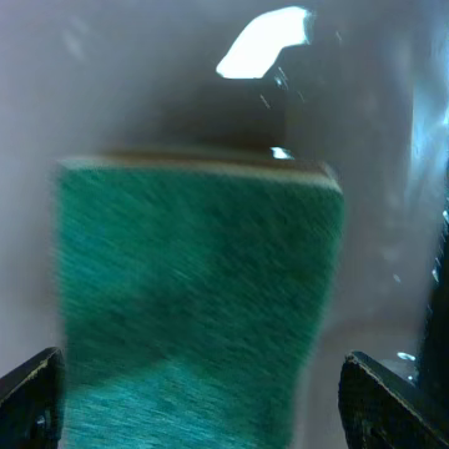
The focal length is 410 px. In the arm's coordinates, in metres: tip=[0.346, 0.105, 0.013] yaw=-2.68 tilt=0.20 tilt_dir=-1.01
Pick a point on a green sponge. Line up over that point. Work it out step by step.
Green sponge: at (197, 241)
Spot straight below the gripper: (200, 371)
Error right in the picture ≈ 0.000 m
Error up in the picture ≈ 0.034 m
Picture right, in the arm's axes = (cos(yaw), sin(yaw)) = (cos(-2.68), sin(-2.68)) = (-0.895, -0.445)
Picture up, in the arm's axes = (-sin(yaw), cos(yaw)) = (0.445, -0.895)
Move = error right * picture right + error up * picture up = 0.000 * (-0.895, -0.445) + 0.034 * (0.445, -0.895) = (0.015, -0.030) m
Goal = tip + move = (0.346, 0.105) + (0.015, -0.030) = (0.361, 0.075) m
Length of the move = sqrt(0.015^2 + (-0.030)^2) = 0.034 m
Lined up before moving (within 0.02 m)? 0.034 >= 0.02, so no
